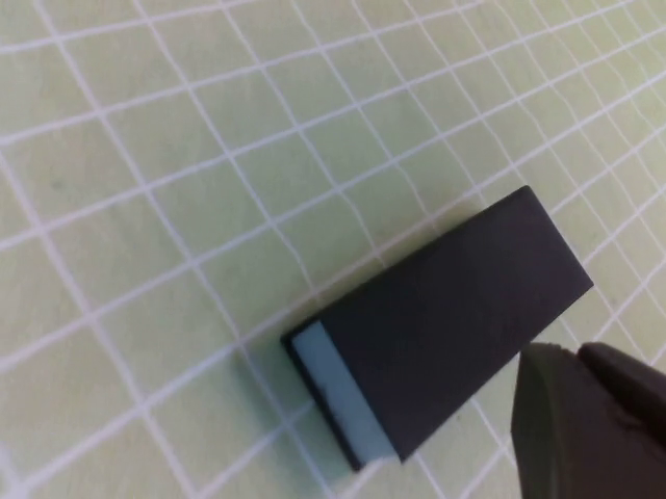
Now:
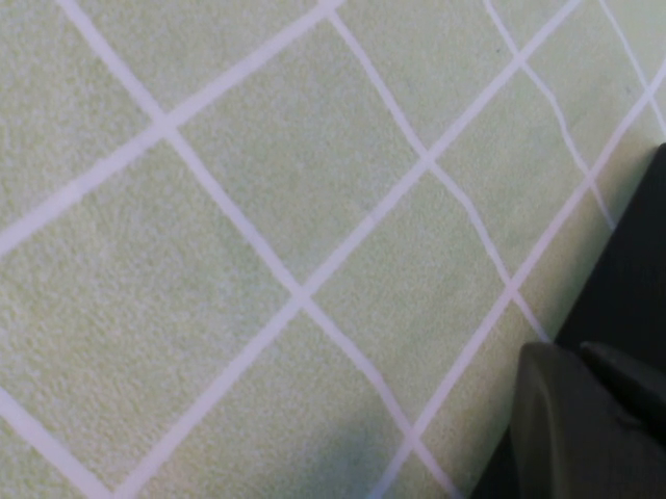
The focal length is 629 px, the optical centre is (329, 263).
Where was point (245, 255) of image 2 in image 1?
[249, 204]
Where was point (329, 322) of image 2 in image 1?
[281, 236]
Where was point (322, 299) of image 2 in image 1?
[279, 227]
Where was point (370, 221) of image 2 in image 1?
[305, 207]
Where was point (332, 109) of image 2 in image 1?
[292, 165]
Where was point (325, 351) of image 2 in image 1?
[278, 245]
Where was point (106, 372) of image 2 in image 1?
[196, 225]
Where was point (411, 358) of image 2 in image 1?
[317, 261]
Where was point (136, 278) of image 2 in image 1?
[210, 200]
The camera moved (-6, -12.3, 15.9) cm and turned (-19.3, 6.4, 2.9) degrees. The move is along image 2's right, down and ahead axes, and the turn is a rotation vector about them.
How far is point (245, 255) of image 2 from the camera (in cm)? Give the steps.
In image 1: (249, 204)
Lens distortion: small
Without the rotation = (249, 204) rotated by (19.3, -6.4, -2.9) degrees = (155, -23)
Parallax in y = -23 − 255 = -278 px
Pixels from centre = -23 − 263 = -286 px
Depth = (focal length × move down − pixels from centre × move ahead) / parallax = (629 × (-12.3) − (-286) × 15.9) / (-278) = (-7736.7 − (-4547.4)) / (-278) = -3189.3 / (-278) = 11.5 cm
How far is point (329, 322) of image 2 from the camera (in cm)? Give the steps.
In image 1: (281, 236)
Lens distortion: small
Without the rotation = (281, 236) rotated by (19.3, -6.4, -2.9) degrees = (195, 14)
Parallax in y = 14 − 322 = -308 px
Pixels from centre = 14 − 263 = -249 px
Depth = (focal length × move down − pixels from centre × move ahead) / parallax = (629 × (-12.3) − (-249) × 15.9) / (-308) = (-7736.7 − (-3959.1)) / (-308) = -3777.6 / (-308) = 12.3 cm
